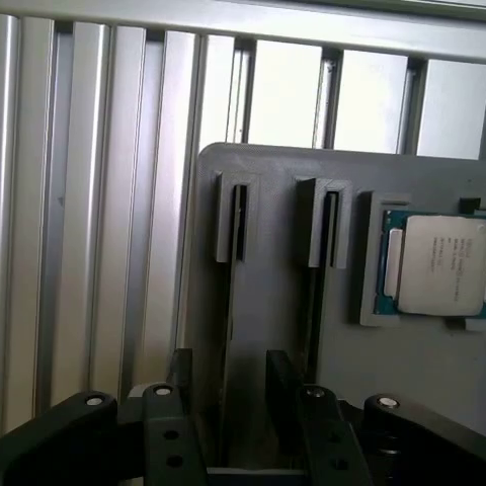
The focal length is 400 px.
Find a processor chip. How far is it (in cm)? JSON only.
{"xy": [439, 258], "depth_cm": 16.6}
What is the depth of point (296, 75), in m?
0.179
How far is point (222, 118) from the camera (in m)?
0.180
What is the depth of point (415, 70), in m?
0.183
